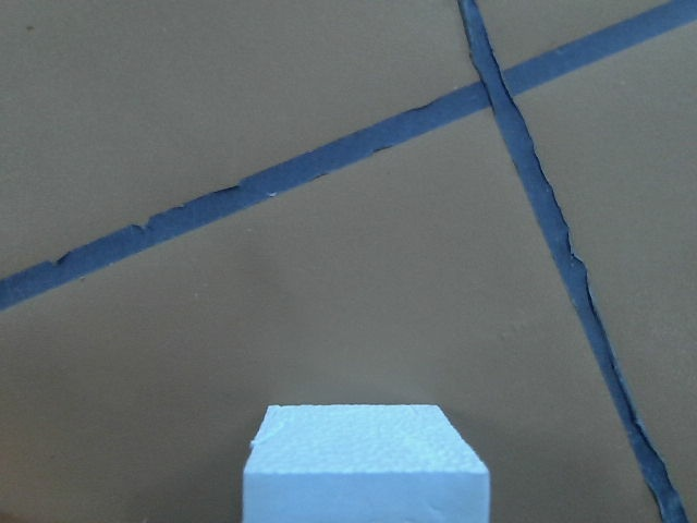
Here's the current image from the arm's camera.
the surface at <229, 183> camera distance: 17.6 cm
true distance the surface at <524, 39> to the surface at <553, 253>: 7.7 cm
3D dist the surface at <618, 349> to the surface at <229, 183>: 15.1 cm
the surface at <574, 351> depth: 18.2 cm
depth to the surface at <553, 253>: 18.2 cm
